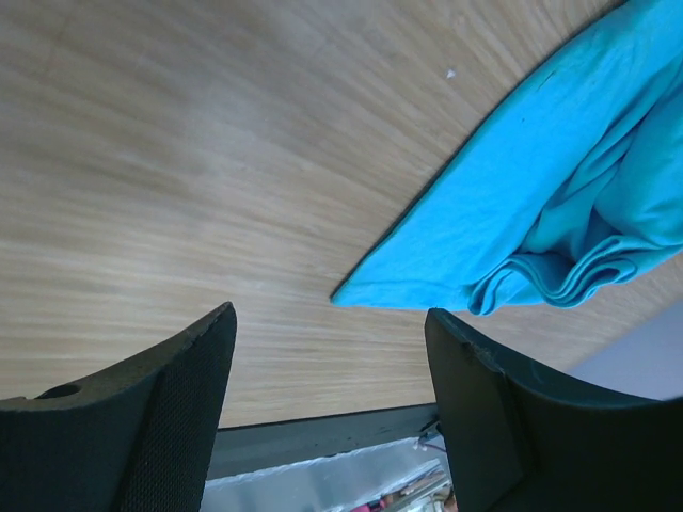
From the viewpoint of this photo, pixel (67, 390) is 73 millimetres away.
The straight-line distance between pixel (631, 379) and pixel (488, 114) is 840 millimetres.
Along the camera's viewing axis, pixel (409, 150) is 180 millimetres out.
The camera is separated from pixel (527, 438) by 70 millimetres.
